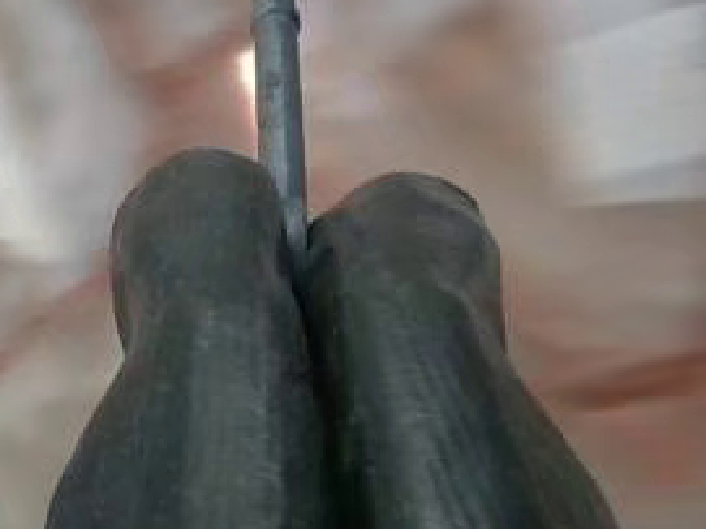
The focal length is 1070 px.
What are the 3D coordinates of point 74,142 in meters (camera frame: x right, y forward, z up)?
(-0.098, 0.353, 0.042)

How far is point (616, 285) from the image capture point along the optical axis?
270 millimetres

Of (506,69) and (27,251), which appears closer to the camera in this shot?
(506,69)

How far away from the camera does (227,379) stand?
6.5 cm

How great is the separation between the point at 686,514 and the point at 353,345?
0.238 m

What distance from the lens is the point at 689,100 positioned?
0.242 meters

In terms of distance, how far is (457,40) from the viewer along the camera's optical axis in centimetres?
26.4

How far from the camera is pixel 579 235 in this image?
10.59 inches

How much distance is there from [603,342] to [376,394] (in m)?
0.220

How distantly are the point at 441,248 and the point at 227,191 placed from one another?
19 mm

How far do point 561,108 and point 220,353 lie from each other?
20.5cm

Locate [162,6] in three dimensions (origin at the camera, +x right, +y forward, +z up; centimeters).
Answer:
(-5.8, 30.9, 7.8)

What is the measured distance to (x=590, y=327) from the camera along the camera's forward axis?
278 mm

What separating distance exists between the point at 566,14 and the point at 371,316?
0.191 meters

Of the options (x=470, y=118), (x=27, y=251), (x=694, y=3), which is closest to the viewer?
(x=694, y=3)

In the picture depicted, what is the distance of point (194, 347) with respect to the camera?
0.219ft

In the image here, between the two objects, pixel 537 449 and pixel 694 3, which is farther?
pixel 694 3

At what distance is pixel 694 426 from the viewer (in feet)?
0.902

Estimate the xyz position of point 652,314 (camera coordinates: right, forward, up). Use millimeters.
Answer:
(72, 268, -12)

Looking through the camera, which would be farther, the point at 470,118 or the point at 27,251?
the point at 27,251

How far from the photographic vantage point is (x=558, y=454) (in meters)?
0.066

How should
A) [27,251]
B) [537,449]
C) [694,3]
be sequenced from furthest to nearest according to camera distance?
[27,251] → [694,3] → [537,449]

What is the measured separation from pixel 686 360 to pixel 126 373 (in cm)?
22.2
